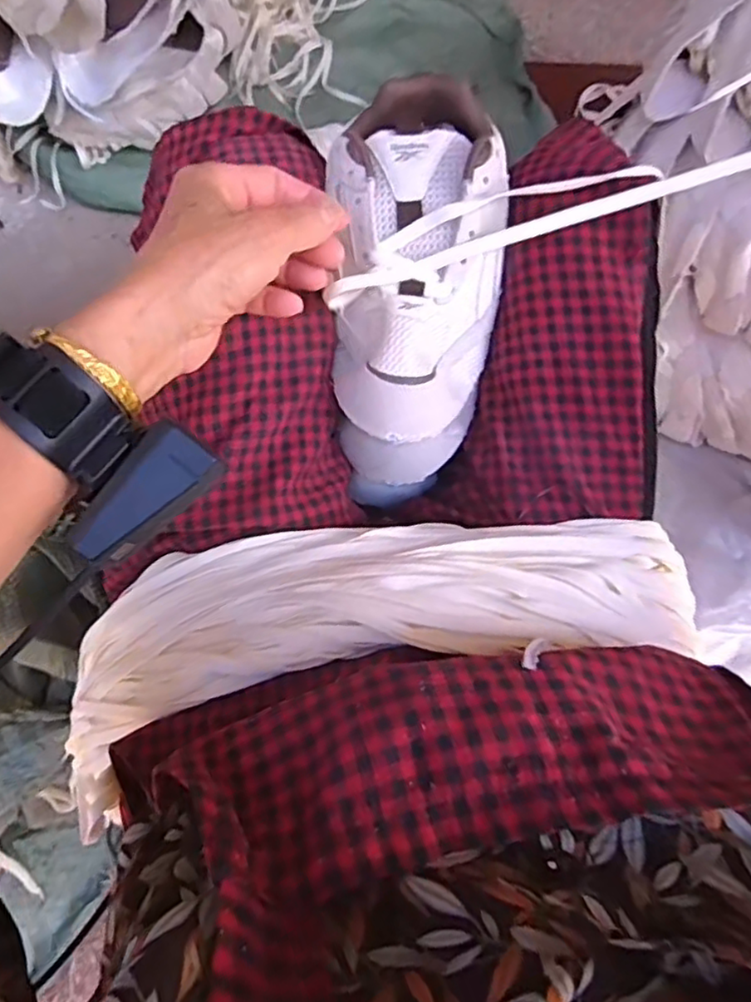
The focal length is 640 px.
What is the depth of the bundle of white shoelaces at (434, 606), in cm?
37.4
